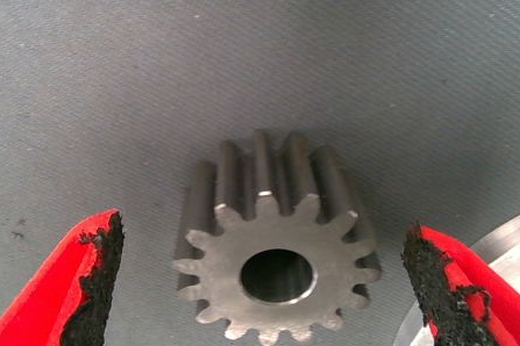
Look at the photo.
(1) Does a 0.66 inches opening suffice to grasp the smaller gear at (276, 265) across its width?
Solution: no
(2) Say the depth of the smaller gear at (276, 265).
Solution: 4.0 inches
